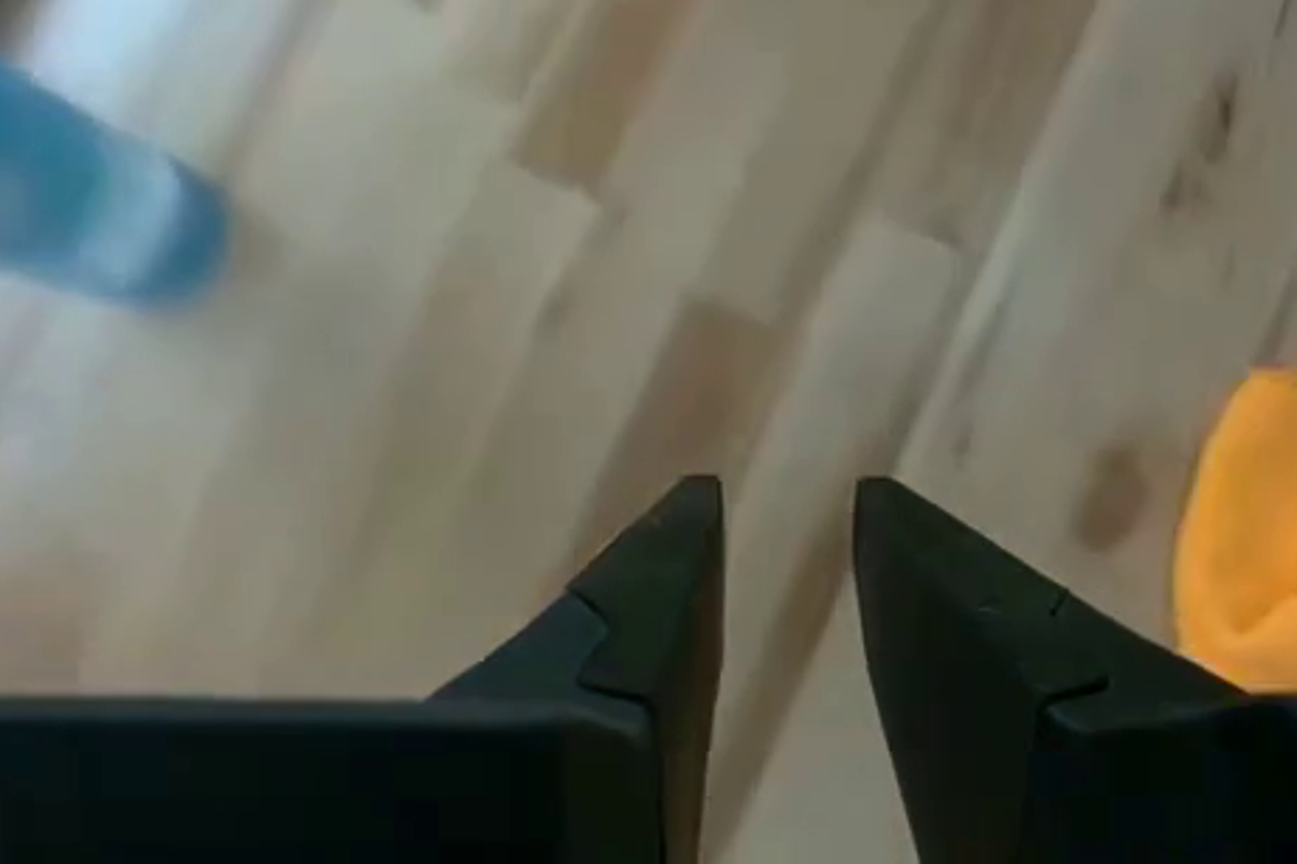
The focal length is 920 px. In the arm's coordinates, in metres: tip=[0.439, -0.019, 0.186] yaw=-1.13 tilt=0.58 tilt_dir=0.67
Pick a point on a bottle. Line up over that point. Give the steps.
Bottle: at (4, 173)
Going straight down, the gripper lands at: (839, 548)
Offset right in the image ≈ -0.221 m
Offset up in the image ≈ 0.100 m
Image right, in the arm's axes = (cos(yaw), sin(yaw)) = (cos(-1.13), sin(-1.13)) = (0.427, -0.904)
Image up, in the arm's axes = (-sin(yaw), cos(yaw)) = (0.904, 0.427)
Move = offset right × image right + offset up × image up = -0.221 × (0.427, -0.904) + 0.100 × (0.904, 0.427) = (-0.004, 0.242) m
Target = tip + move = (0.439, -0.019) + (-0.004, 0.242) = (0.435, 0.223) m
Distance to move = √((-0.004)² + 0.242²) = 0.242 m
Lined up before the move (within 0.02 m)? 0.242 ≥ 0.02, so no
